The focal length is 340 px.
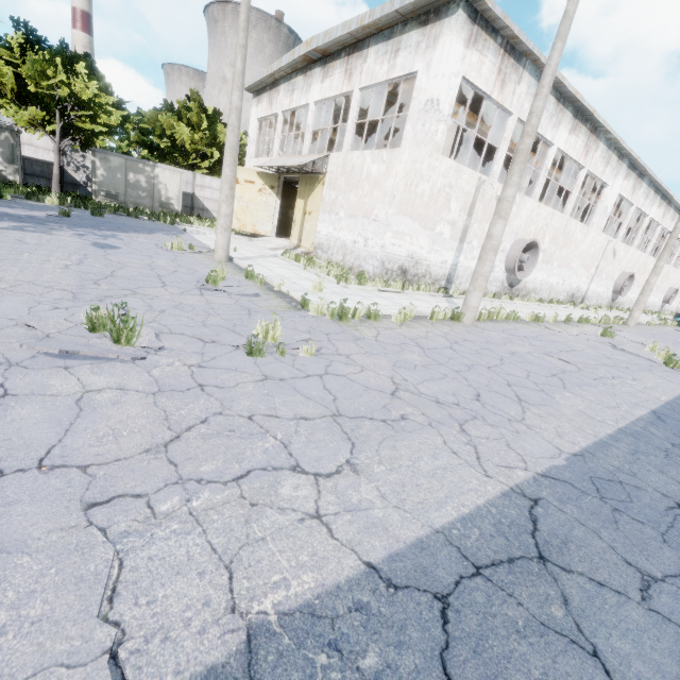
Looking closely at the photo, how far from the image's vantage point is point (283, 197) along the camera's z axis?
2880 cm

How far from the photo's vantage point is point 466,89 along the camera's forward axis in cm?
1775

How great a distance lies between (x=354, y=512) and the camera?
8.45 feet

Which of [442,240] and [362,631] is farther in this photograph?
[442,240]

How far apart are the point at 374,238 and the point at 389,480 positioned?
1314cm

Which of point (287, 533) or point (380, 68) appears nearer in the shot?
point (287, 533)

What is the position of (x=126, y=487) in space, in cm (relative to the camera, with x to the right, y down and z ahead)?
(-148, 102, 237)

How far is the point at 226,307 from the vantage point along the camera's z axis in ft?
22.6

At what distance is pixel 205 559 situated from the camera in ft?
6.59

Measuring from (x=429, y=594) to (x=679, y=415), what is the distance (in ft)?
23.7

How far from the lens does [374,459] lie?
3234mm

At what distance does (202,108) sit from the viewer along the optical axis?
26.3m

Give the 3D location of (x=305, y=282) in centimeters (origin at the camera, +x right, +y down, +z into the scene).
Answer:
(-118, -197, 1159)

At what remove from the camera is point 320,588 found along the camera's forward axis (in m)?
1.99

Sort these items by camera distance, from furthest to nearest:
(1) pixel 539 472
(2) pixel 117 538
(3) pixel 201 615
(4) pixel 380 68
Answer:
(4) pixel 380 68 > (1) pixel 539 472 > (2) pixel 117 538 > (3) pixel 201 615

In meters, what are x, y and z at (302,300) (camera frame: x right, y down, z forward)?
(-0.90, -0.95, 8.12)

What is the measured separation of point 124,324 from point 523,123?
1831 centimetres

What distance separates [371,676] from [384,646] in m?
0.15

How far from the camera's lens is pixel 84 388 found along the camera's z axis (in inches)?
131

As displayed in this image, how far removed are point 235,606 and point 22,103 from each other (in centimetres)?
3226

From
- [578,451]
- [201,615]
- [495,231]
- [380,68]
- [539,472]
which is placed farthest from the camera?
[380,68]

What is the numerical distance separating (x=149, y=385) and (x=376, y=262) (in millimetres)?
12281

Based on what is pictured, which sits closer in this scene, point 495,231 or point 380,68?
point 495,231
